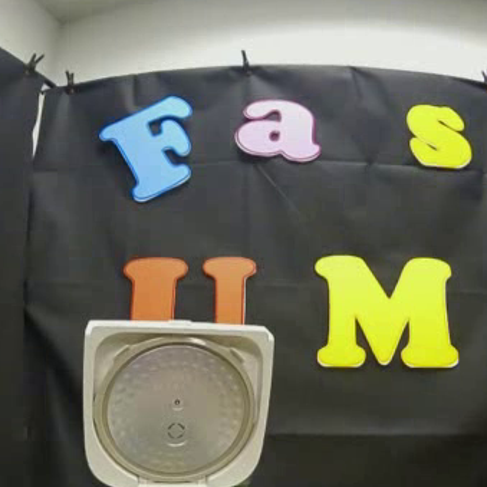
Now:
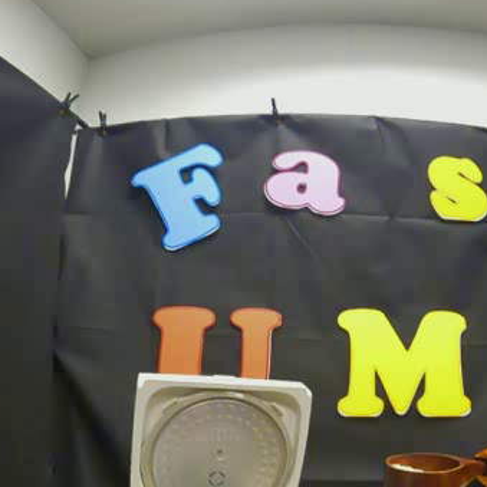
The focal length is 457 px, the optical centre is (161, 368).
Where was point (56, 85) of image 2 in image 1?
[22, 48]
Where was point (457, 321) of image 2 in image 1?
[441, 268]
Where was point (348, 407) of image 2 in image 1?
[328, 357]
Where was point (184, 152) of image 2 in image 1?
[153, 105]
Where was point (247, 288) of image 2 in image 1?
[221, 236]
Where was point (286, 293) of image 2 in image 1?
[261, 241]
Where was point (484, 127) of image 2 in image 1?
[465, 78]
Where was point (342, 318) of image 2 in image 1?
[320, 265]
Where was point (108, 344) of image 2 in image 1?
[79, 298]
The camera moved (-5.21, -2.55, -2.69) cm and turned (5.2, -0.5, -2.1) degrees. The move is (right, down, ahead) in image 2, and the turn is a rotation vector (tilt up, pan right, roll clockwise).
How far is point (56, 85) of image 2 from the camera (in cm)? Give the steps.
In image 1: (22, 48)
Lens distortion: too large to triangulate
Depth by eye ≈ 178.0 cm
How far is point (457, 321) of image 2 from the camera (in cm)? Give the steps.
In image 1: (441, 268)
Lens distortion: too large to triangulate
Depth by eye ≈ 98.3 cm
